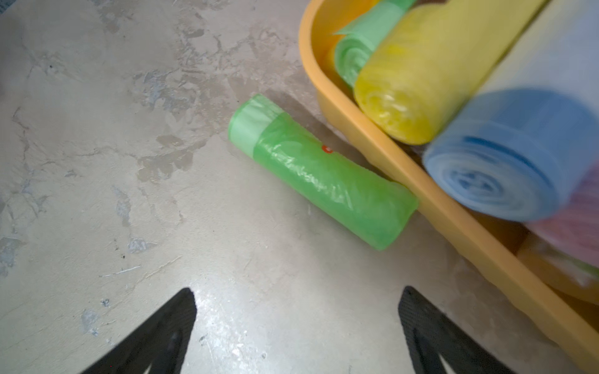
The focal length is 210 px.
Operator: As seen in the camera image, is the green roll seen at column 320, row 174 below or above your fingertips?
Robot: The green roll seen at column 320, row 174 appears above the fingertips in the camera image.
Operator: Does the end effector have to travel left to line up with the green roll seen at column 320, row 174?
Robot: no
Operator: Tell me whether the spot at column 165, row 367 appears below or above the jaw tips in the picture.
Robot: In the picture, the spot at column 165, row 367 is below the jaw tips.
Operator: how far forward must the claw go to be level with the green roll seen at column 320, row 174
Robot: I'd say 8.3 cm.
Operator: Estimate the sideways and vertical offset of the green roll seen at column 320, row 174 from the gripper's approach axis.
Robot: Move 1.7 cm right and 2.4 cm up.
